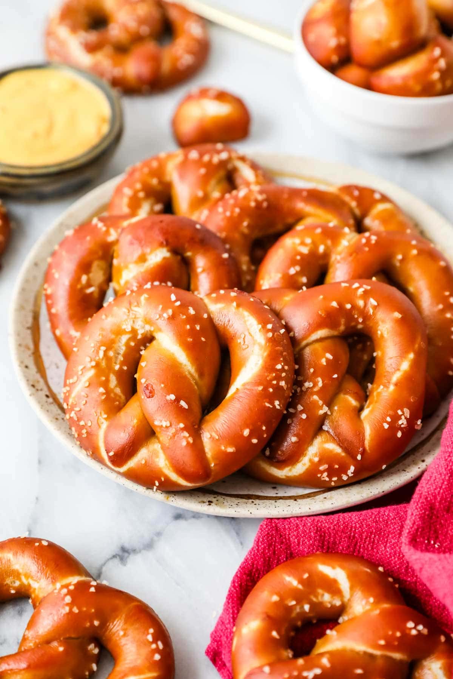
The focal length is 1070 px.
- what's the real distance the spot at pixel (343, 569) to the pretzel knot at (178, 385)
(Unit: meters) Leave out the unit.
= 0.128
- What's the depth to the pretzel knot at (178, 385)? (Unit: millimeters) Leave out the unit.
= 568
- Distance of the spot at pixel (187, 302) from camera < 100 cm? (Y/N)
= Y.
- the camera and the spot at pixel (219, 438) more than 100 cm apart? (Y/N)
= N.
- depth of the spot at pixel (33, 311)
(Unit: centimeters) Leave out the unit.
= 67.9
